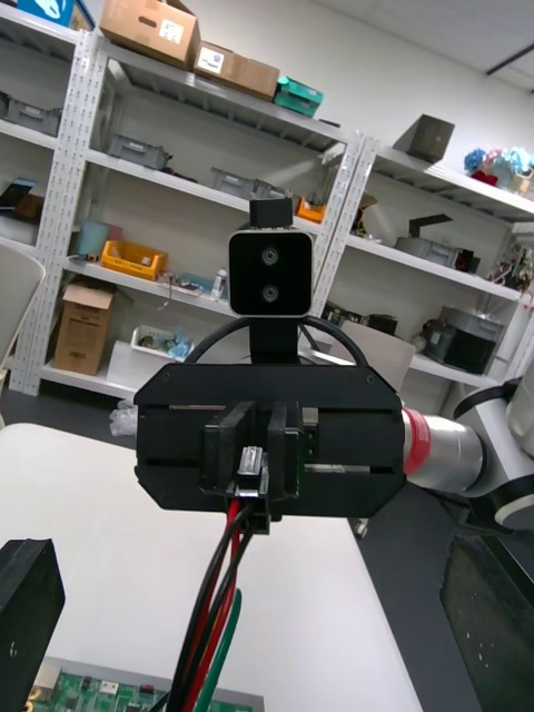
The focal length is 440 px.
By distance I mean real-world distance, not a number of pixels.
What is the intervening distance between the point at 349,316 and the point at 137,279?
4.108 feet

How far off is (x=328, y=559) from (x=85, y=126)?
2.315m

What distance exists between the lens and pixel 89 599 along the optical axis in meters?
0.547

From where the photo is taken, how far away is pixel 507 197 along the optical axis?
2.535 metres

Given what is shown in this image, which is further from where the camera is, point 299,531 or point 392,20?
point 392,20

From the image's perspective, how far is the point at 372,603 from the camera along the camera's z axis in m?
0.701

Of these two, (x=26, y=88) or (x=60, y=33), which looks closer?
(x=60, y=33)

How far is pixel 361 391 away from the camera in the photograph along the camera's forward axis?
20.0 centimetres

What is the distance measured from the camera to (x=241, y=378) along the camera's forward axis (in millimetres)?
209

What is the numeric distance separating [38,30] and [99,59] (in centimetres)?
30.6

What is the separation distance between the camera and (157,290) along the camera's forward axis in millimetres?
2431

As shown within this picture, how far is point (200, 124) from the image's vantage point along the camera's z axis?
8.468 ft

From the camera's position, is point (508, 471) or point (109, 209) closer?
point (508, 471)

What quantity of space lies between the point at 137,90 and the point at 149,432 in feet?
9.362

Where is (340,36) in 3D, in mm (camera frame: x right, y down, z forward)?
(463, -1897, 2569)

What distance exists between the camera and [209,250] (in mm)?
2728

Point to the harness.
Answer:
(225, 577)

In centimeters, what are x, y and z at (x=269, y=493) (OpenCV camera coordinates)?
(0.2, 4.3, 13.5)
